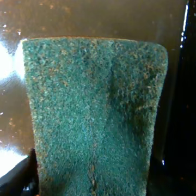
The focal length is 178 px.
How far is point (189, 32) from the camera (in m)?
0.088
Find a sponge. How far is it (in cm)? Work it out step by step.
Position in the image: (93, 113)
Edge pixels: (32, 116), (156, 116)
Apparent size = 156 − 32 = 124 px
True size ≈ 4.6 cm
Distance = focal length × true size / apparent size = 178 × 4.6 / 124 = 6.6 cm
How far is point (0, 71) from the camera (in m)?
0.085
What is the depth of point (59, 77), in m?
0.062
